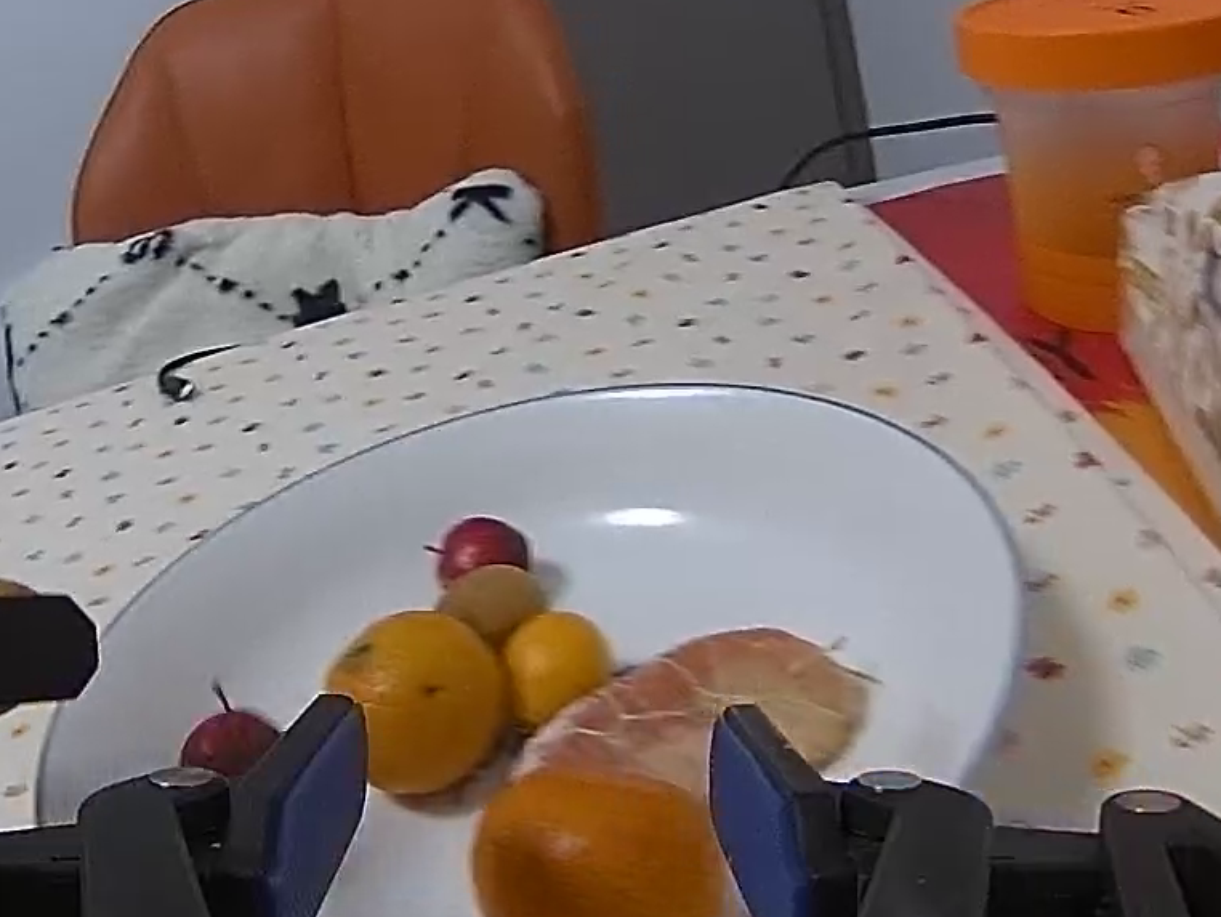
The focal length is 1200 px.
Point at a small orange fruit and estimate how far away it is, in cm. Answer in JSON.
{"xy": [422, 678], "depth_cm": 23.7}
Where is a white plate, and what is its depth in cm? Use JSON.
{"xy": [680, 512], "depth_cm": 30.1}
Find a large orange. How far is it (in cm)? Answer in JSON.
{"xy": [592, 866], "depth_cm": 17.6}
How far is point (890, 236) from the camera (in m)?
0.479
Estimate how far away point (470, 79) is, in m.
0.898
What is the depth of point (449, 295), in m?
0.557
